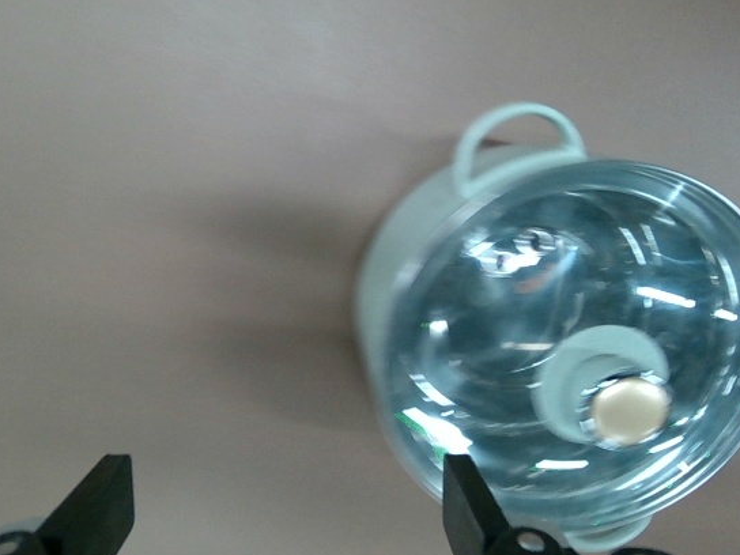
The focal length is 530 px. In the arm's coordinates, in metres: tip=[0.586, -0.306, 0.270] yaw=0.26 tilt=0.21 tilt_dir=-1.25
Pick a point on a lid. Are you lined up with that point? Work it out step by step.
Lid: pixel (570, 342)
Where the gripper would land: (305, 243)
Error right in the image ≈ 0.143 m
Error up in the image ≈ -0.014 m
Image right, in the arm's axes = (cos(yaw), sin(yaw)) = (cos(0.26), sin(0.26)) = (0.966, 0.257)
Image up, in the arm's axes = (-sin(yaw), cos(yaw)) = (-0.257, 0.966)
Move = error right × image right + error up × image up = 0.143 × (0.966, 0.257) + (-0.014) × (-0.257, 0.966) = (0.142, 0.023) m
Target = tip + move = (0.586, -0.306) + (0.142, 0.023) = (0.728, -0.283) m
Distance to move = √(0.142² + 0.023²) = 0.144 m
Lined up (within 0.02 m)? 0.144 ≥ 0.02, so no
